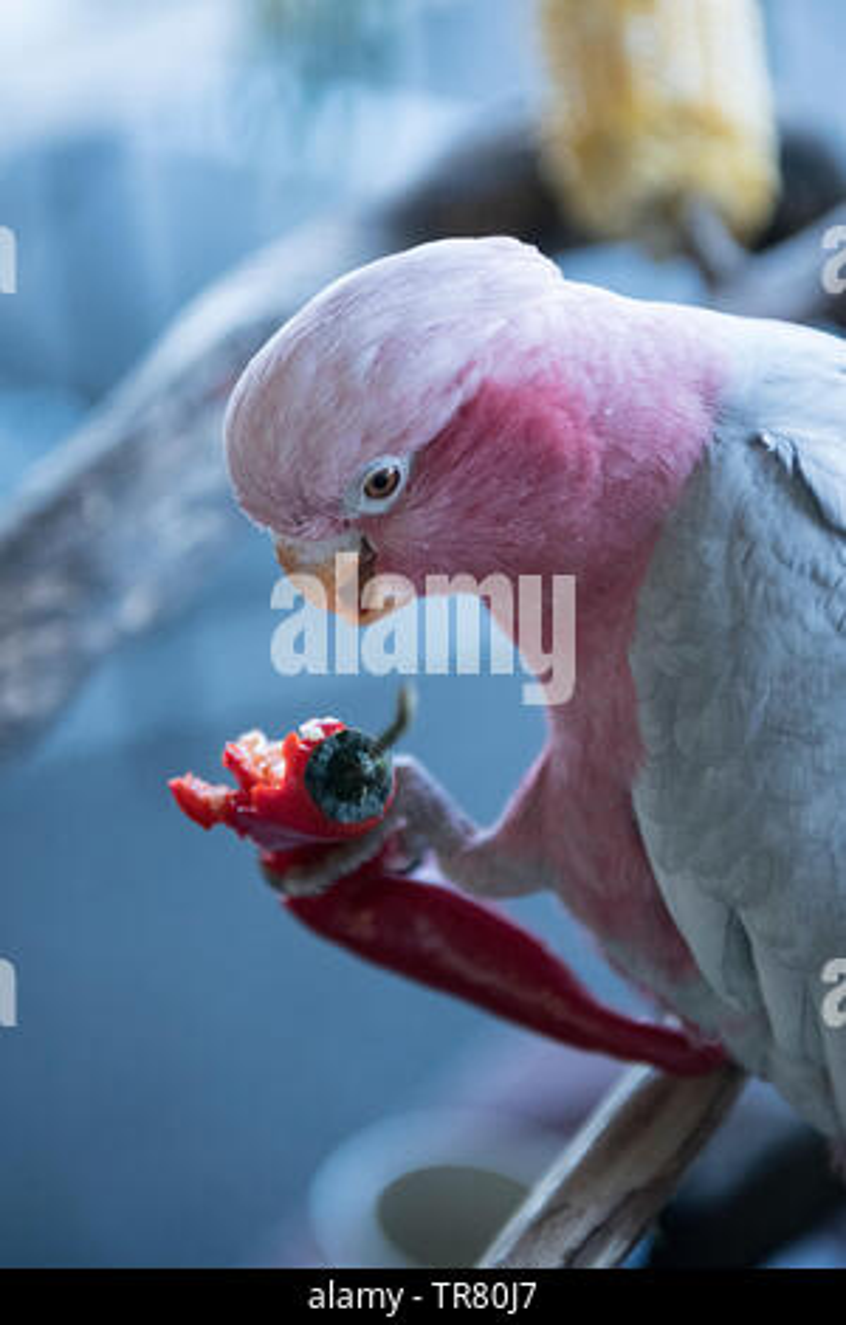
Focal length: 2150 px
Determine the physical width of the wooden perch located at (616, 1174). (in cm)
1.9 centimetres
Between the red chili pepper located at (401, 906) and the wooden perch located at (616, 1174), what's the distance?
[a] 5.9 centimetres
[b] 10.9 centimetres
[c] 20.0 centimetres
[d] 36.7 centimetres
a
